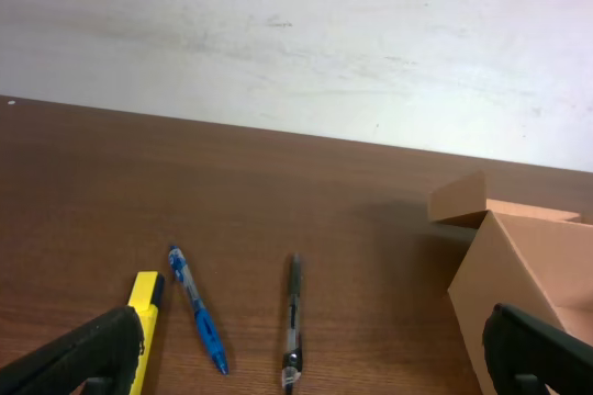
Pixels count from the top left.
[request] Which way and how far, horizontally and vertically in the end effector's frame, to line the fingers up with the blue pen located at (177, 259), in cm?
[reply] left 12.9 cm; down 12.1 cm
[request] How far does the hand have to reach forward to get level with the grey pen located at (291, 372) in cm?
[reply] around 10.2 cm
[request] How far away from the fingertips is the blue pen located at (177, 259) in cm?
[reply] around 26.4 cm
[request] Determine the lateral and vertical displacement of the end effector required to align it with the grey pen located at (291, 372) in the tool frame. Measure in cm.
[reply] left 1.9 cm; down 15.1 cm
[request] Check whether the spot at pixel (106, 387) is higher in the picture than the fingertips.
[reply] no
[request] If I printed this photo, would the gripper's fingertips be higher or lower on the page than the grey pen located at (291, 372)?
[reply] higher
